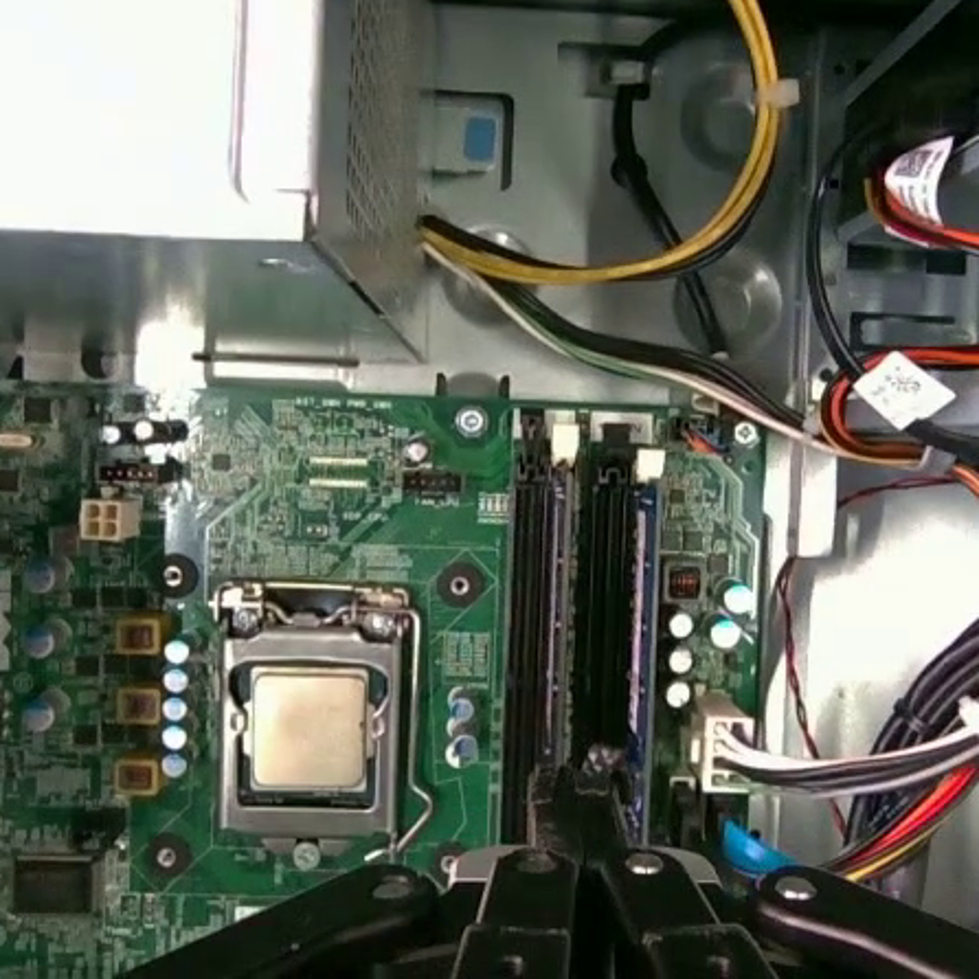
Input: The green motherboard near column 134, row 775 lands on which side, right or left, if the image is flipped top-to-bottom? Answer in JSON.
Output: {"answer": "left"}
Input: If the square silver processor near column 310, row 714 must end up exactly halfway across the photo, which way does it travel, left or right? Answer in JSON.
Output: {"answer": "right"}
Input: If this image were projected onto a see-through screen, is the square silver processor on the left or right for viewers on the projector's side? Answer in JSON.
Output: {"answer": "left"}
